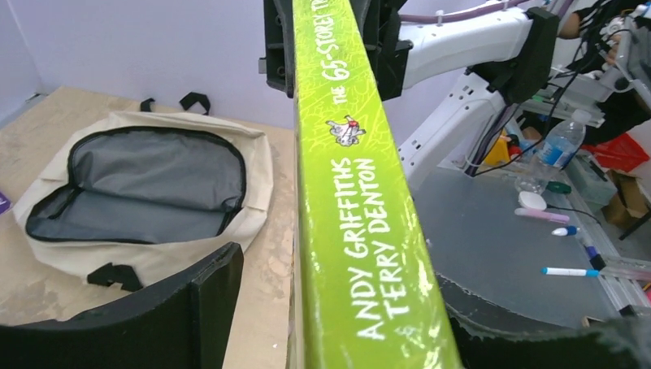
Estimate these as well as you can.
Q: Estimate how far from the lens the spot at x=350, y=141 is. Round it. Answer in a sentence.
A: The estimated depth of the spot at x=350, y=141 from the camera is 8 centimetres.
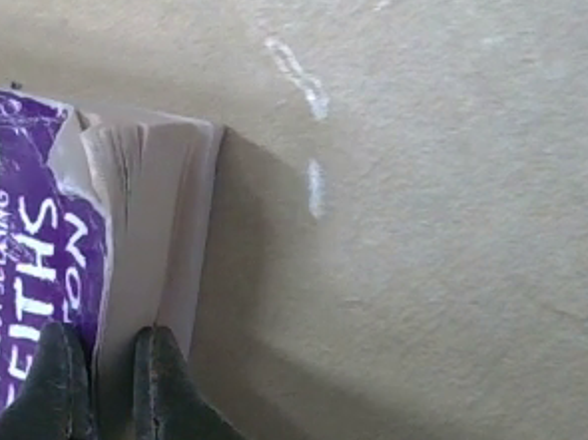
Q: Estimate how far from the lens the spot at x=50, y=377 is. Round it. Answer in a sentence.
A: The estimated depth of the spot at x=50, y=377 from the camera is 11 centimetres.
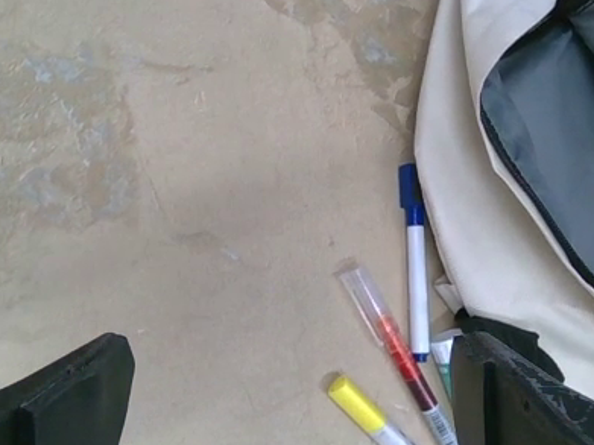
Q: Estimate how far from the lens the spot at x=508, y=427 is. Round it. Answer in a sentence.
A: The estimated depth of the spot at x=508, y=427 from the camera is 11 centimetres.
